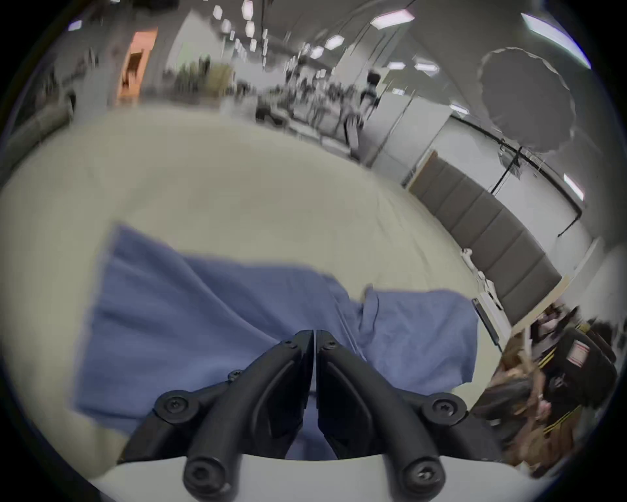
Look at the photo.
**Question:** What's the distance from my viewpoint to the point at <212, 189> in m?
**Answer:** Approximately 0.221 m

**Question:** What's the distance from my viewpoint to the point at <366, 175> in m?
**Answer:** Approximately 0.782 m

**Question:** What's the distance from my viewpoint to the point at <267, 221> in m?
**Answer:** Approximately 0.229 m

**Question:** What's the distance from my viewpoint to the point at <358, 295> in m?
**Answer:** Approximately 0.215 m

